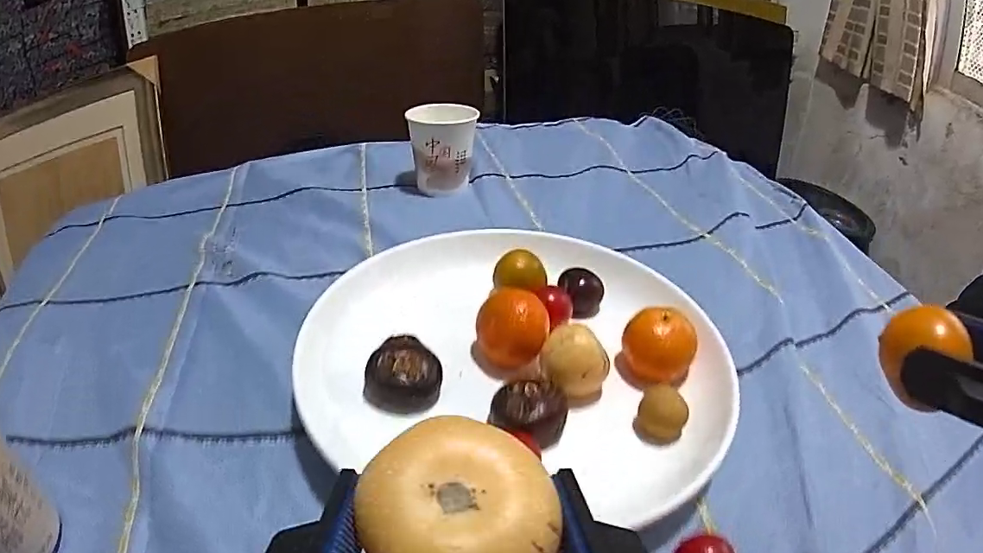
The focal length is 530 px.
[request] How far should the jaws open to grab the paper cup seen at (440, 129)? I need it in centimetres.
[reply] 5.8 cm
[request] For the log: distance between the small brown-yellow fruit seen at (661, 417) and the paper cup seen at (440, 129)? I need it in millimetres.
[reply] 341 mm
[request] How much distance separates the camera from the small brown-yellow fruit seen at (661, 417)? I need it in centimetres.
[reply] 26.6 cm
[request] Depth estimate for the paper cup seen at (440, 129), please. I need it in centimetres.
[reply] 46.9 cm
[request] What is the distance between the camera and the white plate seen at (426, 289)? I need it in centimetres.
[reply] 37.1 cm
